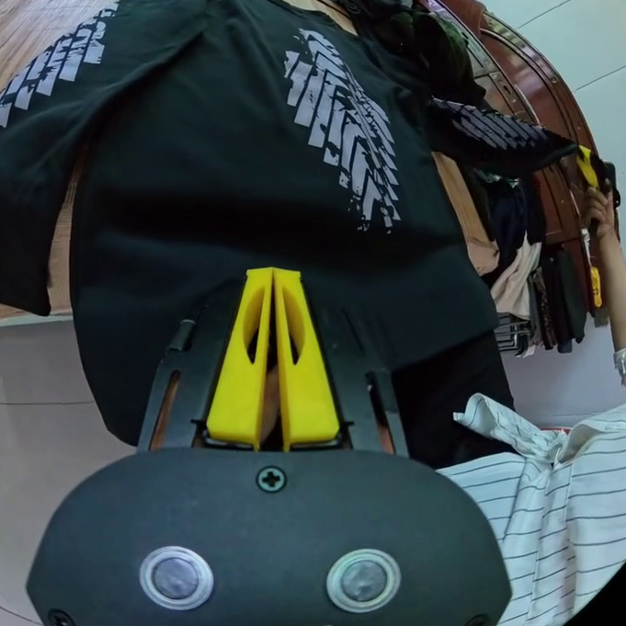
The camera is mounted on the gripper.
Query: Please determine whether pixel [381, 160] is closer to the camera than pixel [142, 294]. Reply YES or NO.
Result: NO
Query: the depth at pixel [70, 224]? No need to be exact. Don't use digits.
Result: five inches
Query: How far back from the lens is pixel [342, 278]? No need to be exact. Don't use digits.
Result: eleven inches
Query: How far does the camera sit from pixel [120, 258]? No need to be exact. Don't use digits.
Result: five inches
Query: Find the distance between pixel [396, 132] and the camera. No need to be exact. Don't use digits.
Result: fourteen inches
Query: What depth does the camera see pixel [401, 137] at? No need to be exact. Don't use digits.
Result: fifteen inches
